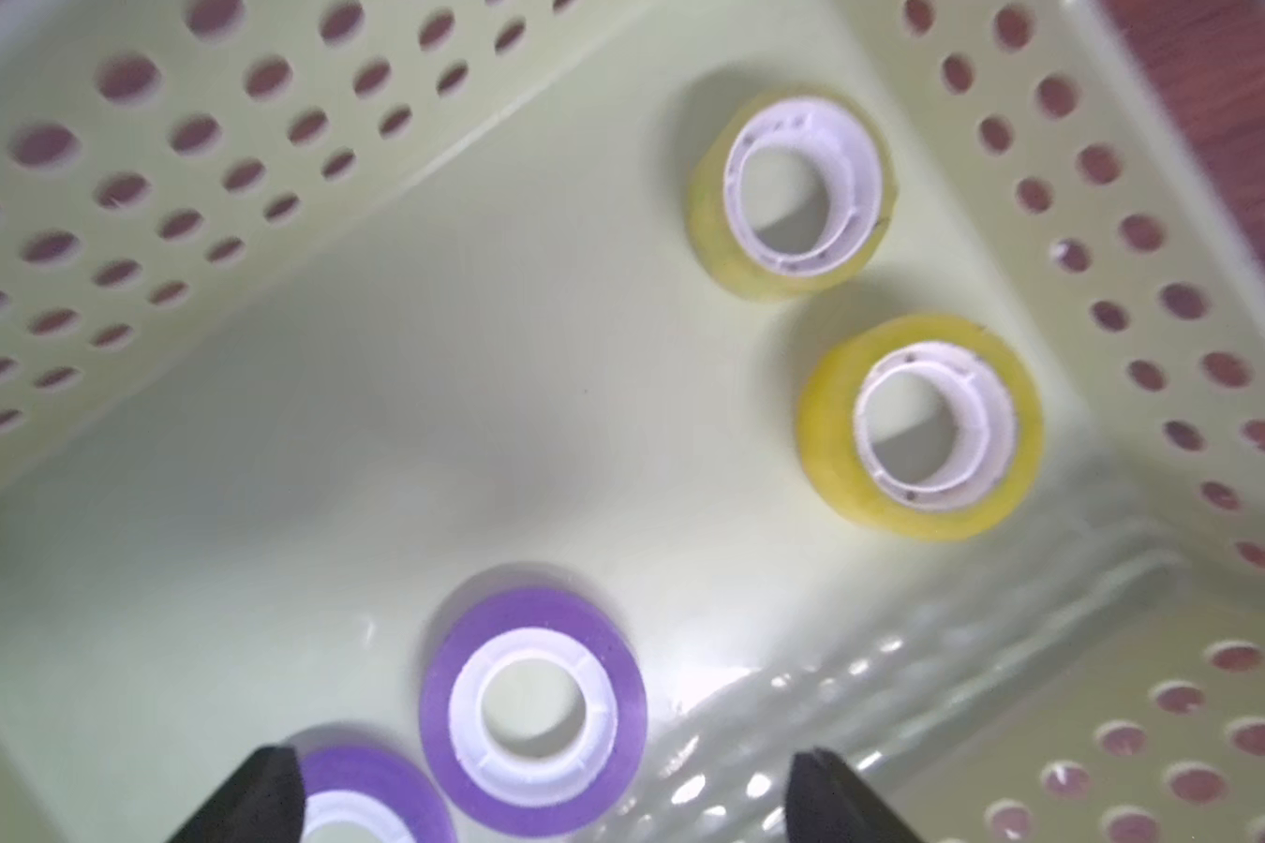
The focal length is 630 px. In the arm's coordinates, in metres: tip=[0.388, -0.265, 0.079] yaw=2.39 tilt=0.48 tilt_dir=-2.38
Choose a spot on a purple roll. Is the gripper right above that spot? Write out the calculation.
Purple roll: at (532, 709)
Spot straight below the gripper: (542, 629)
Offset right in the image ~ -0.003 m
Offset up in the image ~ -0.019 m
Image right, in the arm's axes = (cos(yaw), sin(yaw)) = (cos(2.39), sin(2.39)) = (-0.731, 0.683)
Image up, in the arm's axes = (-sin(yaw), cos(yaw)) = (-0.683, -0.731)
Move = offset right * image right + offset up * image up = -0.003 * (-0.731, 0.683) + (-0.019) * (-0.683, -0.731) = (0.015, 0.012) m
Goal = tip + move = (0.388, -0.265) + (0.015, 0.012) = (0.403, -0.253) m
Distance to move = sqrt(0.015**2 + 0.012**2) = 0.019 m
Lined up (within 0.02 m)? 0.019 < 0.02, so yes
